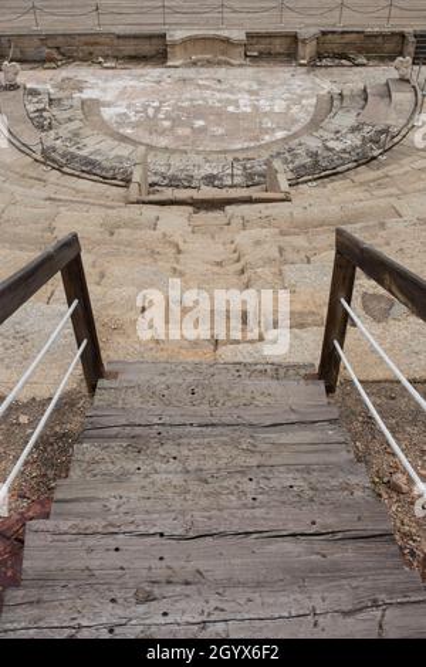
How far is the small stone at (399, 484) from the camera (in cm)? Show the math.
Opposite edges: (399, 472), (399, 493)
True span ~ 12.4 cm
Span in the image = 493 - 472 = 21 px
Focal length ~ 550 px
Distance = focal length * true span / span in the image = 550 * 12.4 / 21 = 324.8 cm
